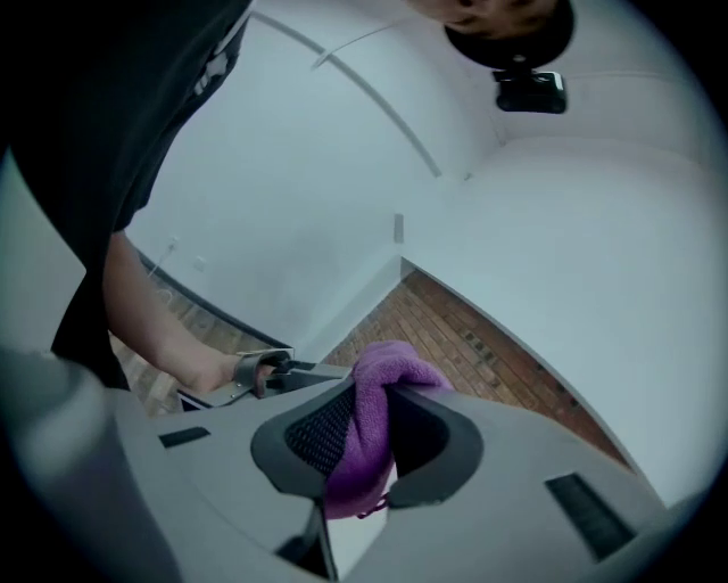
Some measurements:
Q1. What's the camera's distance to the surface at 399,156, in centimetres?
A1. 103.9 centimetres

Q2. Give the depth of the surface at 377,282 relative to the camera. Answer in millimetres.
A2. 1386 millimetres

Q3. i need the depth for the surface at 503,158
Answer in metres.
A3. 1.030 metres

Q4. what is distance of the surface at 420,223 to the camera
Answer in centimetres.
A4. 130.0 centimetres

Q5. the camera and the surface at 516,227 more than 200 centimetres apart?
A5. Nope

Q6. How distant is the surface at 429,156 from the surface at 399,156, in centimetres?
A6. 26.9 centimetres

